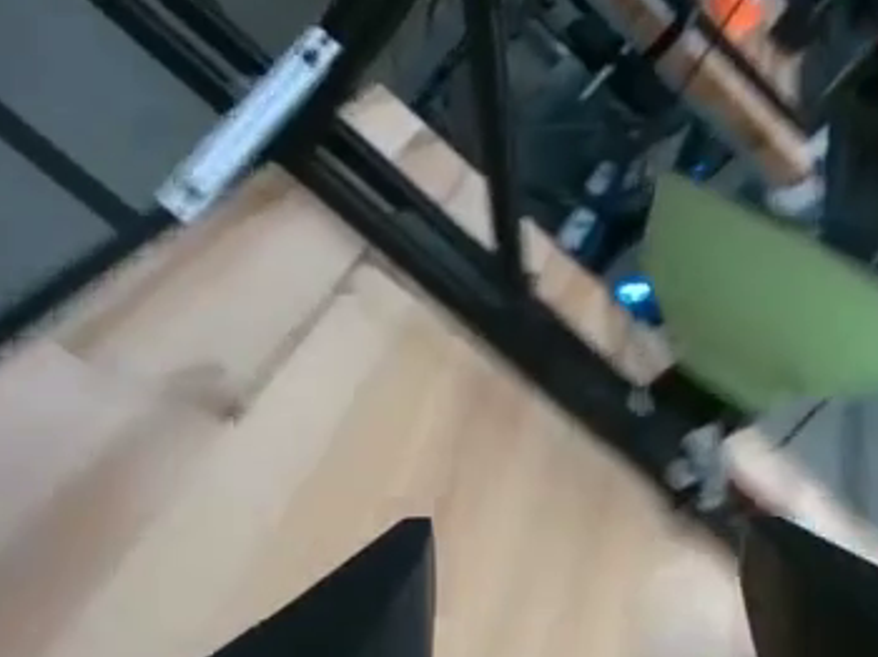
To grab the wooden board @ x=96, y=510, do I steer left or right?
A: left
B: right
A
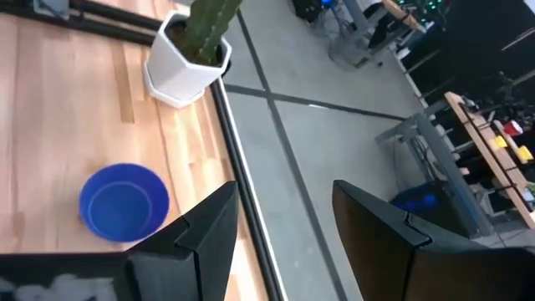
To grab the blue bowl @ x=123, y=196, do I steer left or right?
A: left
B: right
A
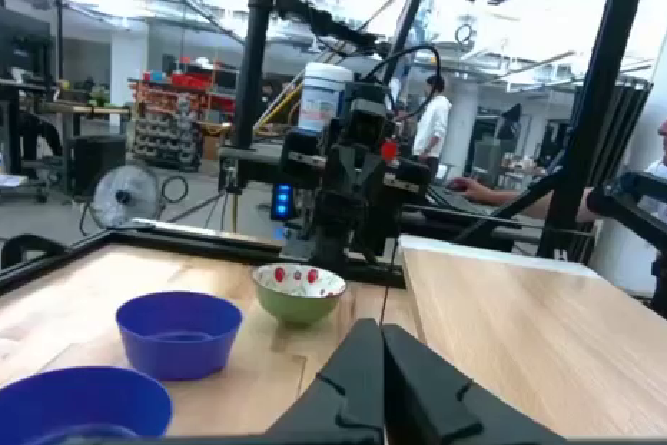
To grab the bowl @ x=178, y=324, do I steer left or right?
A: left
B: right
A
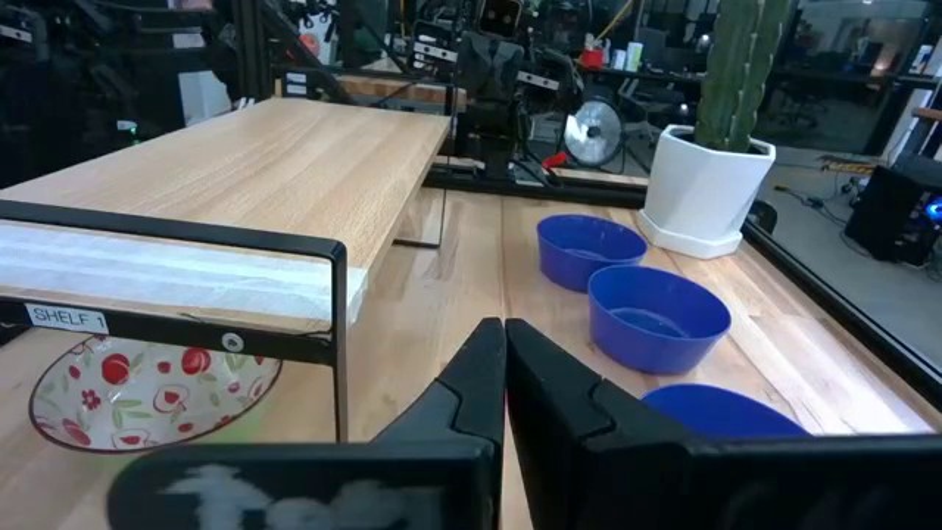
To grab the wooden board @ x=299, y=167, do I steer left or right?
A: left
B: right
A
